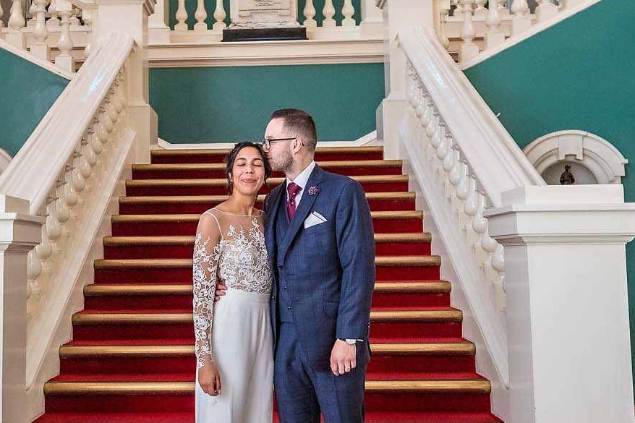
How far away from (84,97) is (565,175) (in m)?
4.33

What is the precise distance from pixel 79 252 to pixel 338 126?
3762mm

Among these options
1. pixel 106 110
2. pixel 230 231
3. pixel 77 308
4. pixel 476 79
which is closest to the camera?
pixel 230 231

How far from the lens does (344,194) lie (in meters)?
2.89

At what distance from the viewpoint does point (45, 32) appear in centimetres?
697

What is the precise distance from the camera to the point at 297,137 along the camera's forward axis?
2.99 meters

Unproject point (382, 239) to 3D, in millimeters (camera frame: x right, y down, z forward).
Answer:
(396, 171, 5133)

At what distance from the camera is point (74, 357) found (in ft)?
13.6

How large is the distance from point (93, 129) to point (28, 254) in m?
1.54

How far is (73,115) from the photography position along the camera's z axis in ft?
15.3

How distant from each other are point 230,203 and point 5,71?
4.73 m

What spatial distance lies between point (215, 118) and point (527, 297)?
5.00 meters

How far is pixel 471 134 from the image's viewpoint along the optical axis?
436cm

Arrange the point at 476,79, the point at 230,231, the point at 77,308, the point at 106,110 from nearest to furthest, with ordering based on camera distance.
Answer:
the point at 230,231 < the point at 77,308 < the point at 106,110 < the point at 476,79

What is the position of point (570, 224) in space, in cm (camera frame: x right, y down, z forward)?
(96, 5, 322)

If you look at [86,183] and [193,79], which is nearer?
[86,183]

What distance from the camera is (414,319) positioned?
14.7 feet

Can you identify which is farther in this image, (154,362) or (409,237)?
(409,237)

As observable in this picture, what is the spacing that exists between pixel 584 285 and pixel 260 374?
4.29 feet

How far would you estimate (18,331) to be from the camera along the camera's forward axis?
11.2 ft

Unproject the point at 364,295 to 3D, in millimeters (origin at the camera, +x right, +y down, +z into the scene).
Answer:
(157, 286, 2840)

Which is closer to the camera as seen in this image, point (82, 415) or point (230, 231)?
point (230, 231)

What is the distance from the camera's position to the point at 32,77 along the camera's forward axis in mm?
6865
